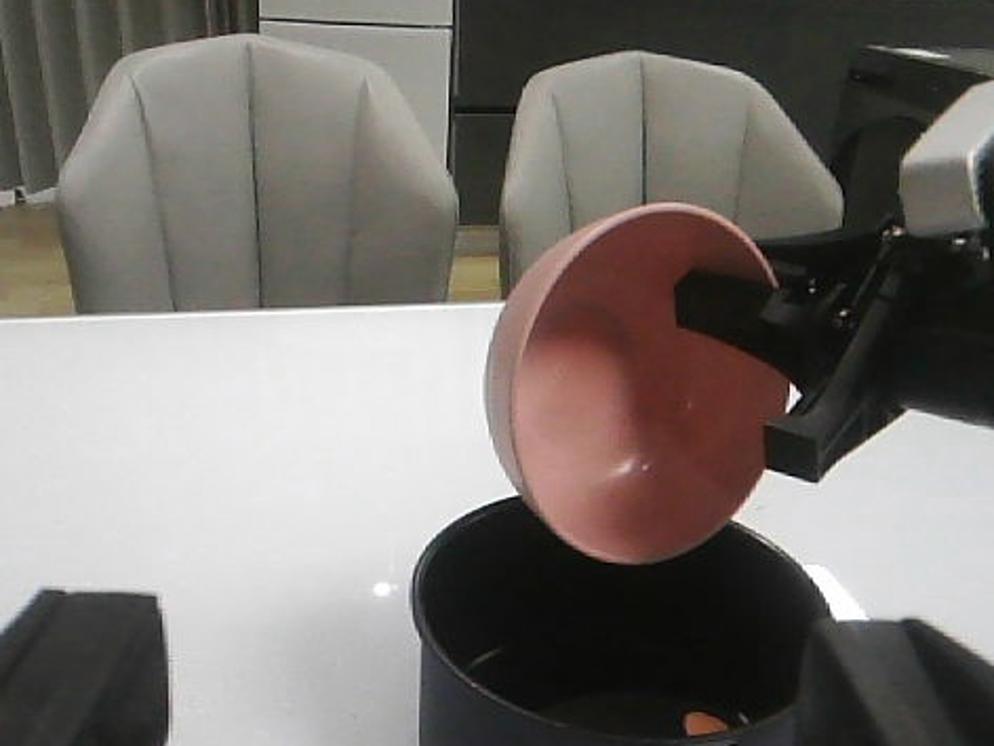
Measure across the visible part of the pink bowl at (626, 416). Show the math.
True size ≈ 12.4 cm
Opposite edges: (617, 214), (654, 560)
Size in the image = √((654 - 617)² + (560 - 214)²) = 348 px
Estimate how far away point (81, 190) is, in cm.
117.5
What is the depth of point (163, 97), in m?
1.253
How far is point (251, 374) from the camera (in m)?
0.786
